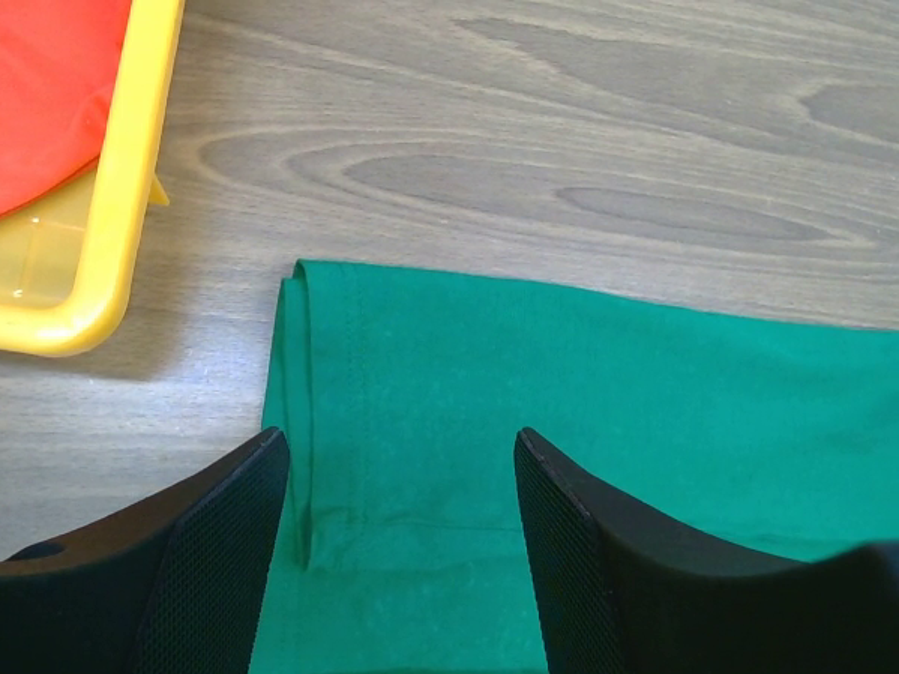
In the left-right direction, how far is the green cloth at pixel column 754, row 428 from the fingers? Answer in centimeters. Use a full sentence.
With respect to the gripper tips, the lateral displacement of the green cloth at pixel column 754, row 428 is 16.1 cm right.
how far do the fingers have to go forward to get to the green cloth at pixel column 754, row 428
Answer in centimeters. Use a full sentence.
The green cloth at pixel column 754, row 428 lies ahead of the gripper tips, along the gripper axis, by 7.2 cm.
